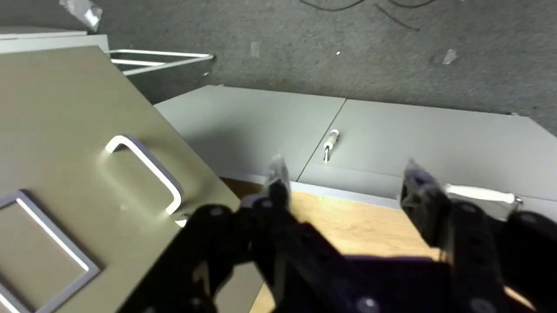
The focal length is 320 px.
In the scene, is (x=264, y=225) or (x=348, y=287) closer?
(x=348, y=287)

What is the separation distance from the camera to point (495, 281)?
7.7 cm

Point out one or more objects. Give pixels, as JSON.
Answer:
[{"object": "open bottom drawer", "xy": [100, 187]}]

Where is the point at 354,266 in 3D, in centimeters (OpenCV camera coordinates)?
(2.0, 3.0, 8.8)

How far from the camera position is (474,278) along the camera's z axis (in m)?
0.08

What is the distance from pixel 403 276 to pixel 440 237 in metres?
0.05

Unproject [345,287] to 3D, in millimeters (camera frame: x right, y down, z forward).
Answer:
(15, 30, 73)

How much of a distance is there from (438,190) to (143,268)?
0.28 meters

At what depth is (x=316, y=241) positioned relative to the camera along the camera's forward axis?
94 mm

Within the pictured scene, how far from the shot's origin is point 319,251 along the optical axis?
0.294ft

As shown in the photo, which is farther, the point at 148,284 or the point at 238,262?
the point at 238,262

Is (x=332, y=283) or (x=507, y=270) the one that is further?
(x=507, y=270)

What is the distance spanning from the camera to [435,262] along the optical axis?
0.09 m

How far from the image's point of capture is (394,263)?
3.73 inches

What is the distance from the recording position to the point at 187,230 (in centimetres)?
10.5

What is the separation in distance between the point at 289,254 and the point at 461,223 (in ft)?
0.20

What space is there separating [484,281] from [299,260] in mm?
45

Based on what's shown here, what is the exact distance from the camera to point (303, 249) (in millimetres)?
89
